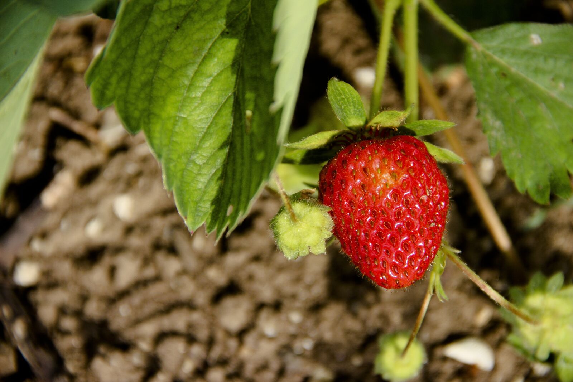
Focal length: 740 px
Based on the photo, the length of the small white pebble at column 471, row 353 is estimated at 0.015m.
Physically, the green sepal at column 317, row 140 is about 0.014m in length.
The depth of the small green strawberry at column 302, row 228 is 0.146m.
